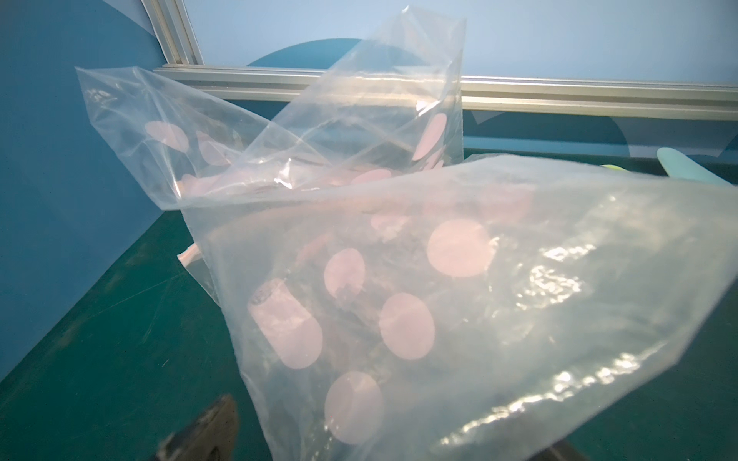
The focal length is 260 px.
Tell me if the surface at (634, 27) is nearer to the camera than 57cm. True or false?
True

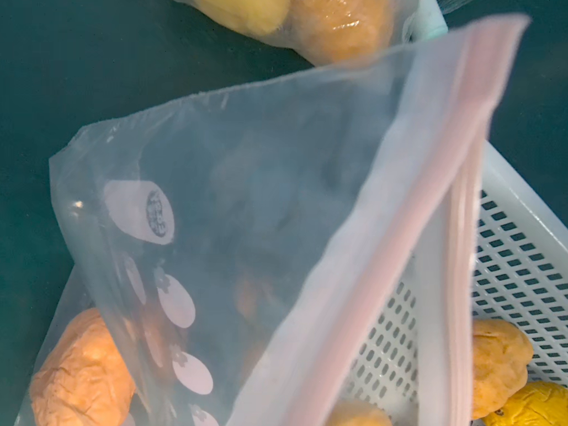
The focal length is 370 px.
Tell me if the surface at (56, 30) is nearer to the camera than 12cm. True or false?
False

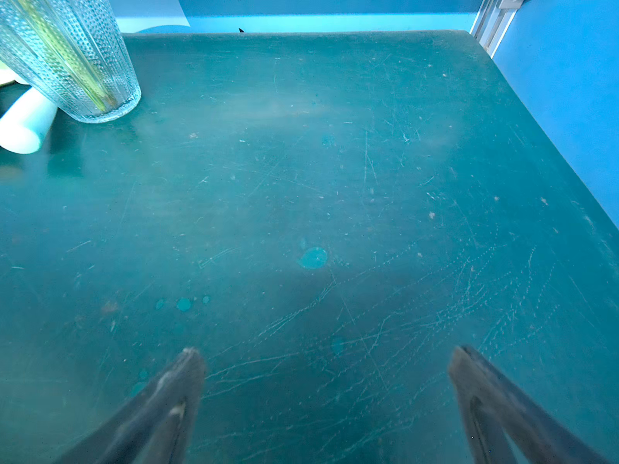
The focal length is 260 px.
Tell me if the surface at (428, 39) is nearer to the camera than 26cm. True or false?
False

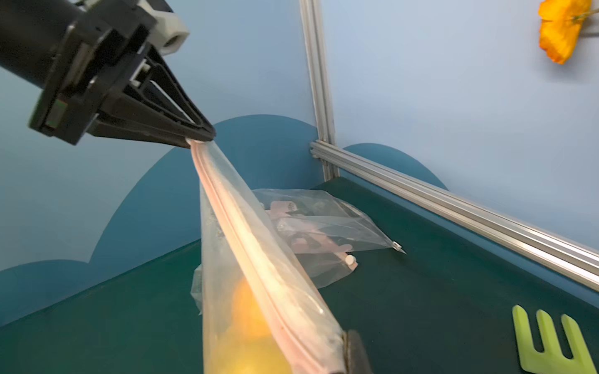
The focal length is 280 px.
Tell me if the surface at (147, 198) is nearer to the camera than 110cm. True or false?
True

